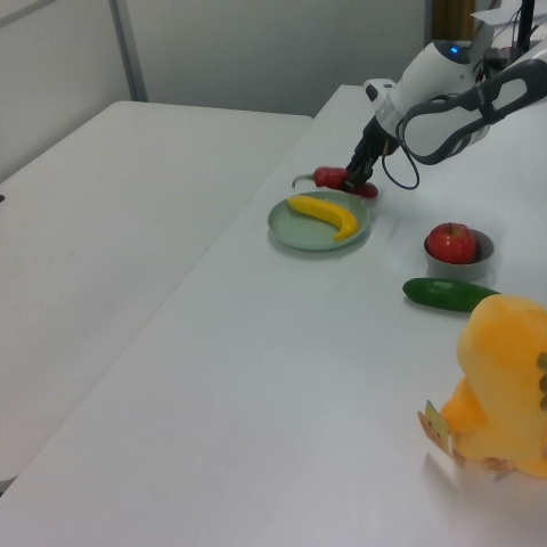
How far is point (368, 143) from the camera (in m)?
1.301
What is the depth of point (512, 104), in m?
1.031
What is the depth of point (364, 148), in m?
1.333
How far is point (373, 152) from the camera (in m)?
1.306
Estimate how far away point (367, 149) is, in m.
1.329
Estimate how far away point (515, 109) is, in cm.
104.0
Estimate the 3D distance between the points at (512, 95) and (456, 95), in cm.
15.6
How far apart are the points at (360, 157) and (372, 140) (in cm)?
5.6
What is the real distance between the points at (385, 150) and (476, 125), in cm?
25.7
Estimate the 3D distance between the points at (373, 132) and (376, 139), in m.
0.014
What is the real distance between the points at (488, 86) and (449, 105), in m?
0.067
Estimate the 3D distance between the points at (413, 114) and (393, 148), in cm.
17.9
